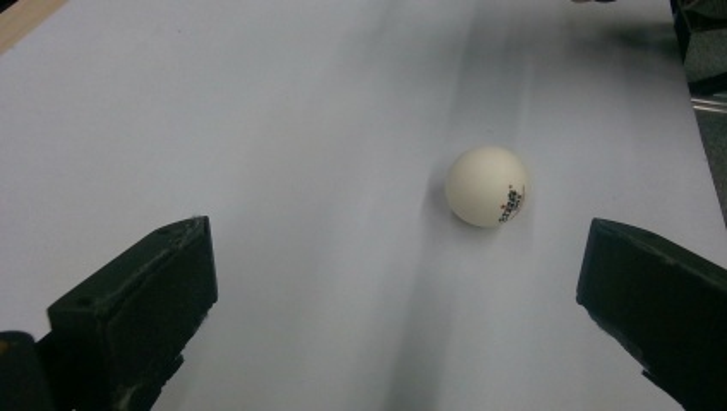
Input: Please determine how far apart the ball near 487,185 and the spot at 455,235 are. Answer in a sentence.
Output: In the real scene, the ball near 487,185 and the spot at 455,235 are separated by 39 millimeters, point to point.
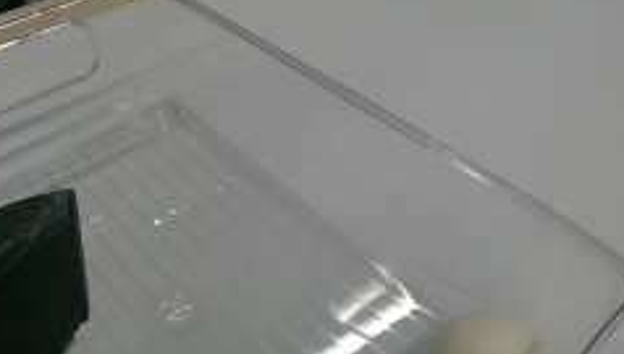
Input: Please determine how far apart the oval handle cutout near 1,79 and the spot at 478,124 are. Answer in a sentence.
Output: In the real scene, the oval handle cutout near 1,79 and the spot at 478,124 are separated by 270 millimeters, point to point.
